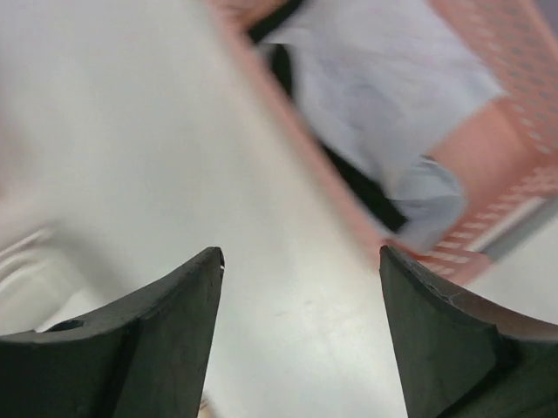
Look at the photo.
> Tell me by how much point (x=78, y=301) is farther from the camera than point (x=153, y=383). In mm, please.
239mm
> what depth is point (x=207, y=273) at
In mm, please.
127mm
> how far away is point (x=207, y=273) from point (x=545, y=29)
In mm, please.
319mm
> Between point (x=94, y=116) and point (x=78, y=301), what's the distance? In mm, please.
158mm
